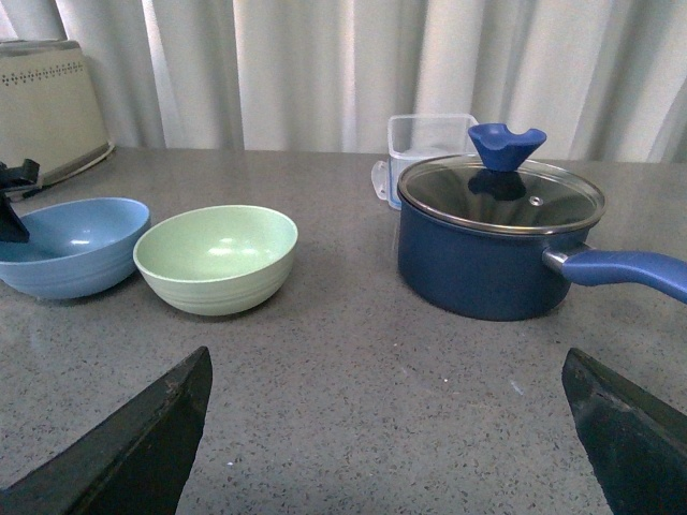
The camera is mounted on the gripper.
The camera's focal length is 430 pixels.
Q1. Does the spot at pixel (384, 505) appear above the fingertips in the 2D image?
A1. No.

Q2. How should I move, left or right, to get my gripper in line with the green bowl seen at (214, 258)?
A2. Left.

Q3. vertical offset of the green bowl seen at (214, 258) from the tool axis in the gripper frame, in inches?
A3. Down by 5.4 in.

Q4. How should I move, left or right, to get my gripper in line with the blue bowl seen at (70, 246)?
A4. Left.

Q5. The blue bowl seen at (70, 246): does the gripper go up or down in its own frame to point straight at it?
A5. Down.

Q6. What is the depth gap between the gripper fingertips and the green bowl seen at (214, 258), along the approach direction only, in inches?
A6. 11.5 in.

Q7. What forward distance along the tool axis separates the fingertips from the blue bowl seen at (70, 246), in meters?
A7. 0.308 m.

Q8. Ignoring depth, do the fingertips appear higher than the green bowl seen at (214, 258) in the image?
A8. No.

